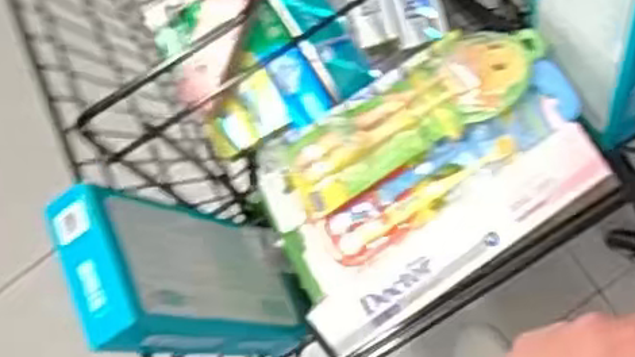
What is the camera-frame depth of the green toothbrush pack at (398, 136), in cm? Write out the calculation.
Edges: (288, 184), (537, 38)
Actual size across the view: about 22.3 cm
Size in the image = sqrt((537 - 288)^2 + (184 - 38)^2) = 289 px
Focal length: about 880 px
Depth = focal length * actual size / size in the image = 880 * 22.3 / 289 = 67.9 cm
